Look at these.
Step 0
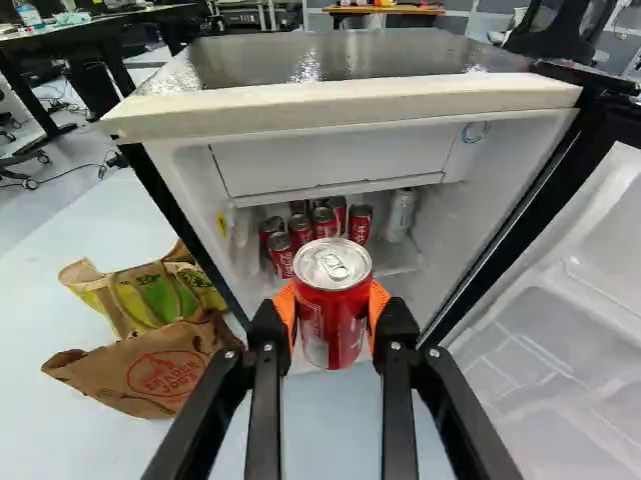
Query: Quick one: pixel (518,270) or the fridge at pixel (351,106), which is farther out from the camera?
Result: pixel (518,270)
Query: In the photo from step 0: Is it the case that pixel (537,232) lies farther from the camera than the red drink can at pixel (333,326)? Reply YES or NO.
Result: YES.
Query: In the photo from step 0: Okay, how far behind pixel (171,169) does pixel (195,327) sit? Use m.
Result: 0.356
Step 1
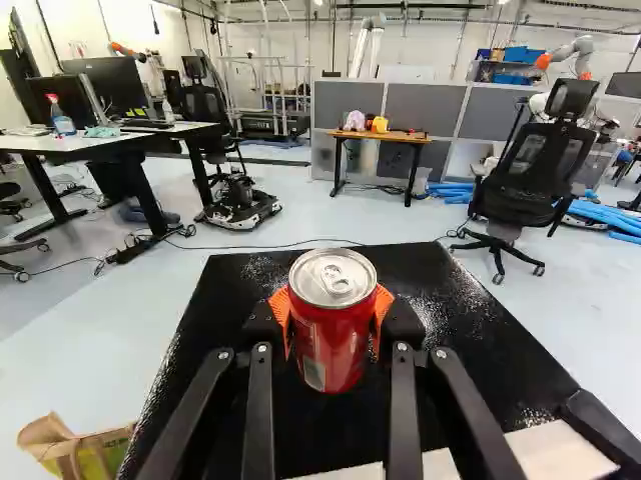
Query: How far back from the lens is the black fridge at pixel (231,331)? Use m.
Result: 0.308
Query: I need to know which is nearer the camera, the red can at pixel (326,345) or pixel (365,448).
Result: red can at pixel (326,345)
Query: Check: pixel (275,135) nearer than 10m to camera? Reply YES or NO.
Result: YES.
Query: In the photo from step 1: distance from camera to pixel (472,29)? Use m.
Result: 5.408
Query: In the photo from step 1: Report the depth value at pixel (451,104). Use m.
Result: 2.547
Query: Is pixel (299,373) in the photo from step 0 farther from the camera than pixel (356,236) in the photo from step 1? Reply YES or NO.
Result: NO.
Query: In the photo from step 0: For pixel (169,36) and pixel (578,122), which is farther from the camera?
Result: pixel (169,36)
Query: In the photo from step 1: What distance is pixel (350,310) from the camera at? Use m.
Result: 0.137
